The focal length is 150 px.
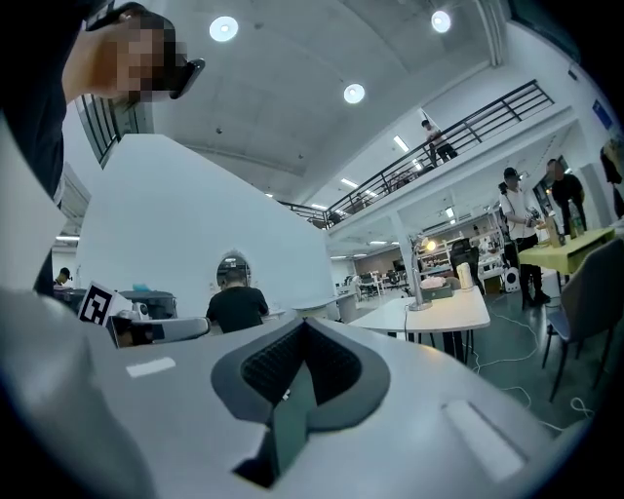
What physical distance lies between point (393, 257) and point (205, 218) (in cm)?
803.4

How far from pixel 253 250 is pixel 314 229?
1310 millimetres

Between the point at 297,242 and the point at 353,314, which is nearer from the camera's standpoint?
the point at 353,314

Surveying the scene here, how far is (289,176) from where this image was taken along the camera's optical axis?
21.109 ft

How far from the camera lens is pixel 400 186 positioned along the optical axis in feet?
11.132

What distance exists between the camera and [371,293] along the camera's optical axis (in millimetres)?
6443

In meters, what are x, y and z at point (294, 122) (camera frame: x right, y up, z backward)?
(-0.454, 4.125, -4.065)

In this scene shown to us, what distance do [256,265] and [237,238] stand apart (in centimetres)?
47.3

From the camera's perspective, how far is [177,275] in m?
1.365

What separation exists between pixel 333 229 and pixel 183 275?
4329mm

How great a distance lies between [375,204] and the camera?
3.622m

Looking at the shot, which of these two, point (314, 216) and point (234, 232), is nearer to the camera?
point (234, 232)

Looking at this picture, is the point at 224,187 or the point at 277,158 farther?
the point at 277,158

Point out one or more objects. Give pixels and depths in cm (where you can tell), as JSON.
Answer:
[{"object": "white worktop", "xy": [444, 311]}, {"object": "lamp", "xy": [417, 292], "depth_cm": 75.2}]

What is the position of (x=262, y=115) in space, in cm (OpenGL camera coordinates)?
(-146.3, 417.0, -368.8)

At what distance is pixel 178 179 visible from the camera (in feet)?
5.204

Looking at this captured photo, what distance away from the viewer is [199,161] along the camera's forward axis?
185.6cm

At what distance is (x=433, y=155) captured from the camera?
8.418ft
